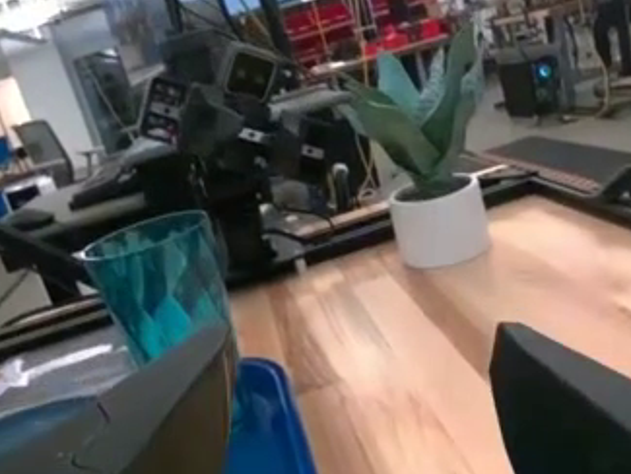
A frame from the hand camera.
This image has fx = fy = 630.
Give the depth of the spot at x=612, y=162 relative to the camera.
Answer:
around 3764 millimetres
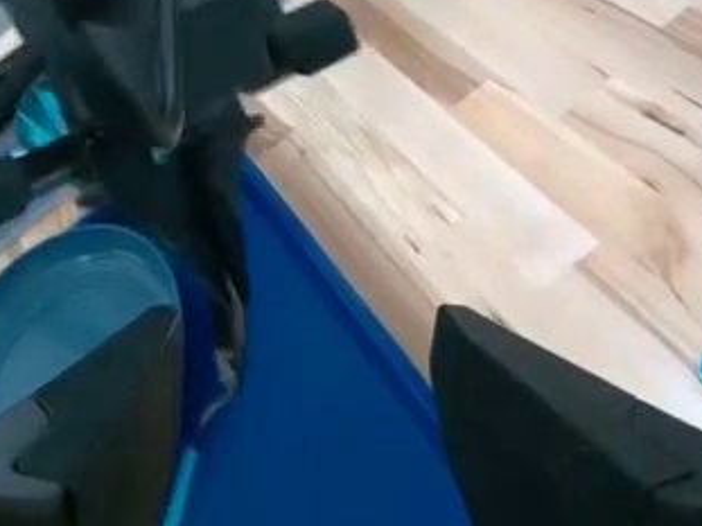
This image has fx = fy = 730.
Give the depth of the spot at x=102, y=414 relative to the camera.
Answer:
around 69 millimetres
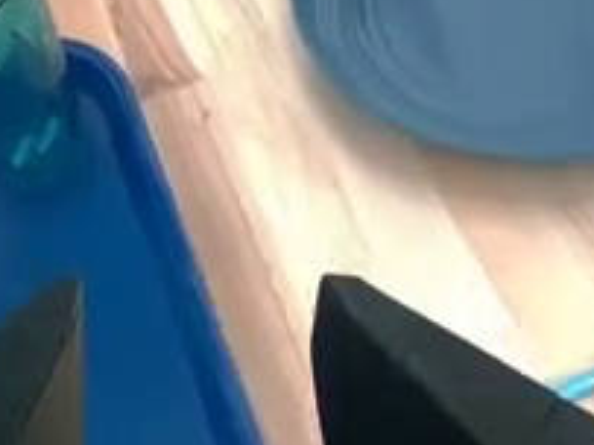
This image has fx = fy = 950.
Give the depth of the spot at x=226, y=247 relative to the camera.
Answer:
around 510 millimetres
